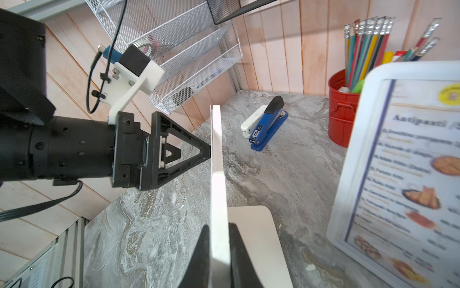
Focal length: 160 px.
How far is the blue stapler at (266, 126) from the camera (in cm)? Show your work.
Real span ≈ 15.0 cm
Endpoints: (251, 148), (284, 102)
Span in pixels = √((284 − 251)² + (148 − 102)²) = 57 px
Depth = focal length × real span / span in pixels = 160 × 15.0 / 57 = 42.1 cm
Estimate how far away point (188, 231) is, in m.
0.336
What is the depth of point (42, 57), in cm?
11.5
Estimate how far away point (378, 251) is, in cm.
18.0
